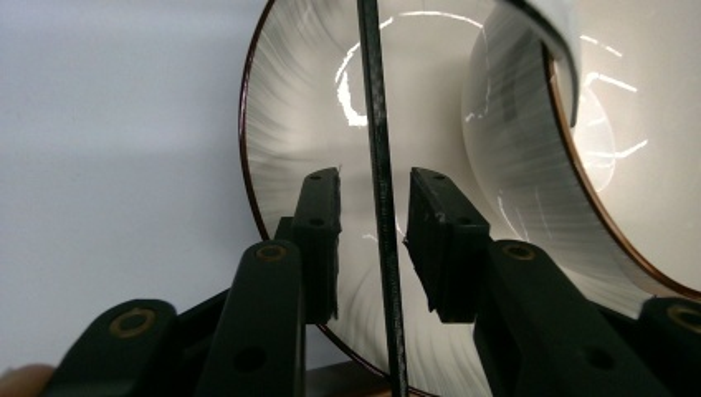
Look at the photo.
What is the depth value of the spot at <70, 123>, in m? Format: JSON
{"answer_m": 0.11}

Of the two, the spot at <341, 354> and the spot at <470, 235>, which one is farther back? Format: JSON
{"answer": "spot at <341, 354>"}

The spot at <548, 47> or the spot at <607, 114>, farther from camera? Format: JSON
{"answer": "spot at <607, 114>"}

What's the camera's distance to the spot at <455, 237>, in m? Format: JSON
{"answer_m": 0.07}

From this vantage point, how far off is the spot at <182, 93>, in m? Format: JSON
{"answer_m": 0.13}

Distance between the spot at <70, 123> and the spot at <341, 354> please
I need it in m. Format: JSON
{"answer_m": 0.12}

